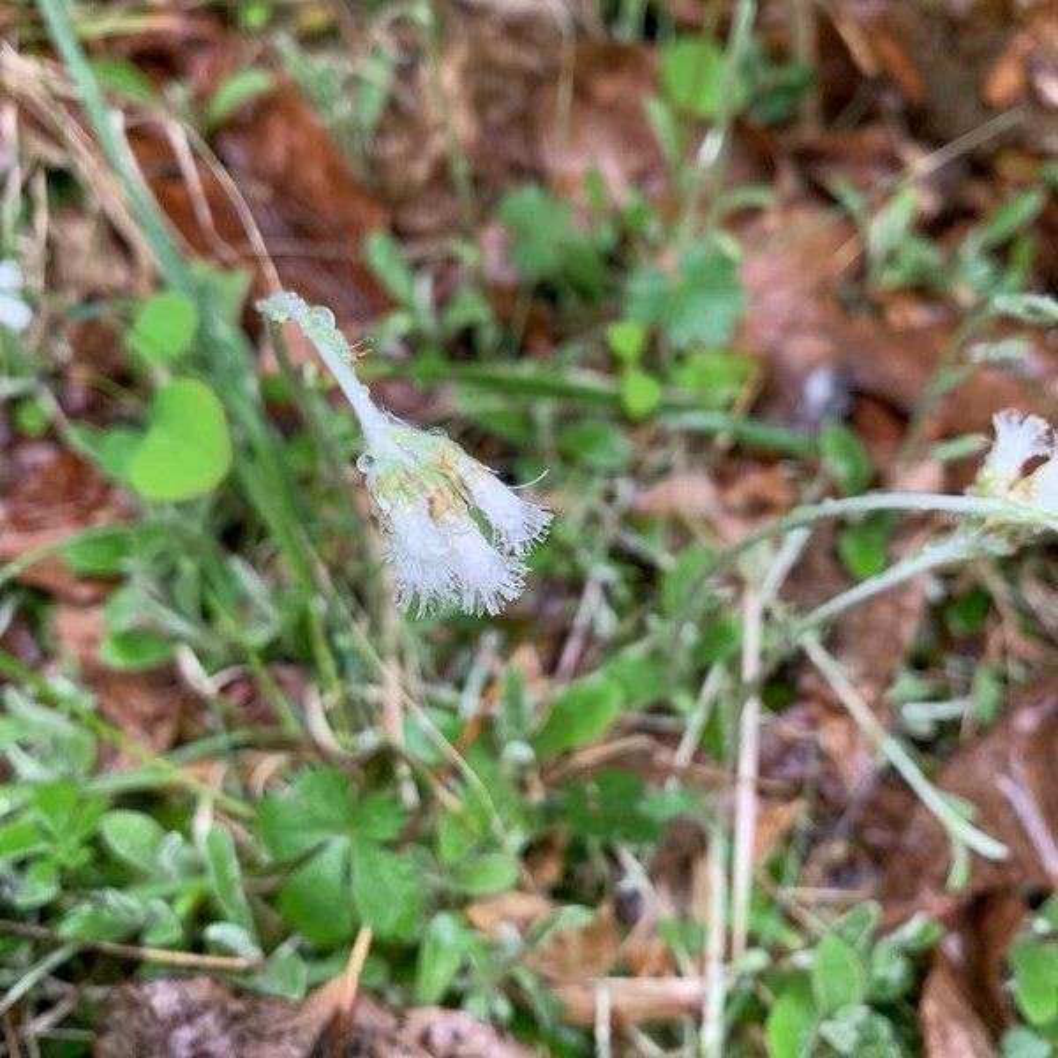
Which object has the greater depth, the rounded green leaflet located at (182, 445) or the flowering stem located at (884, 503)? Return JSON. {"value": "rounded green leaflet"}
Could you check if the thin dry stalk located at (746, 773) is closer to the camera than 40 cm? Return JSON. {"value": true}
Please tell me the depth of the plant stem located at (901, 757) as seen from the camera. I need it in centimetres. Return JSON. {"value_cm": 21.8}
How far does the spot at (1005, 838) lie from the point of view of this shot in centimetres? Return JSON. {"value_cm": 21.3}
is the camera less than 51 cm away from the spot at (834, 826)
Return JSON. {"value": true}
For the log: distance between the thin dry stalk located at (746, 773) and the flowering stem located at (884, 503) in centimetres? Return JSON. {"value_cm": 5.3}
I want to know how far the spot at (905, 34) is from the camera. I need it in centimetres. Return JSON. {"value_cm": 26.5}
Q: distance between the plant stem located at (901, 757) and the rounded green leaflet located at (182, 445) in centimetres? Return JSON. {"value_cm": 8.6}
